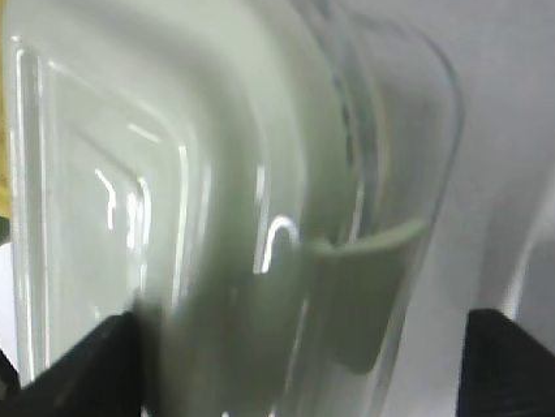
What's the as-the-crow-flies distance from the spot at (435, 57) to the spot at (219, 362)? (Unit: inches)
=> 2.9
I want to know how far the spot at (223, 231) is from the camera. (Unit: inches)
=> 3.6
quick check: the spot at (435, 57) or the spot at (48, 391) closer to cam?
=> spot at (48, 391)
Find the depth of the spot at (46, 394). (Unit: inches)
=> 3.5
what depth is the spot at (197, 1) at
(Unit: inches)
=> 3.7
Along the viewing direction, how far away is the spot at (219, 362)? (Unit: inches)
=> 4.0
